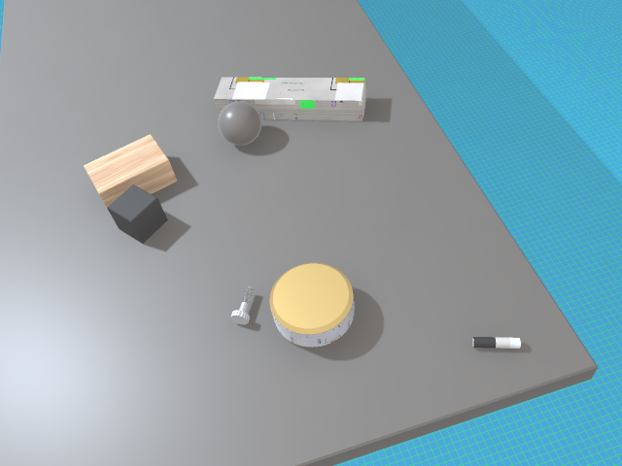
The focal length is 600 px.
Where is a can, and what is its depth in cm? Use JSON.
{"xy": [312, 304], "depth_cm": 59.8}
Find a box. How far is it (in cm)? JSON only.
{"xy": [296, 97], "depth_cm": 79.6}
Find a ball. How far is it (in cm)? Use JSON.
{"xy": [239, 123], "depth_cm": 76.1}
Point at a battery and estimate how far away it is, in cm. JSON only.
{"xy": [497, 342], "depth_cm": 57.9}
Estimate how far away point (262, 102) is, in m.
0.806
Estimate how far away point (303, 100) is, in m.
0.793
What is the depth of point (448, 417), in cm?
55.3
